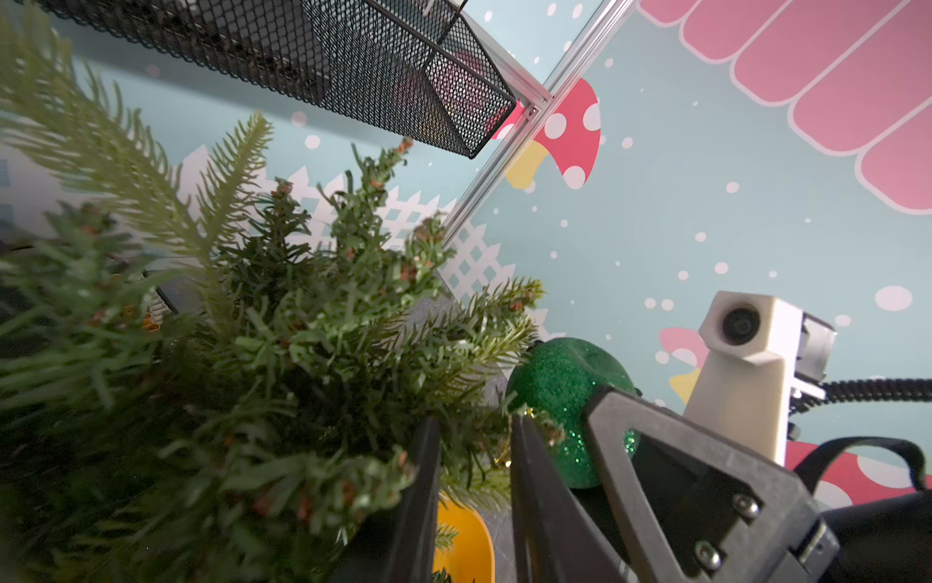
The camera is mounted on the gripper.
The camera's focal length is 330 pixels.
How far from the tips of my gripper is the glittery green ball, in inches? A rough figure will do. Return JSON.
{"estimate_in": 2}
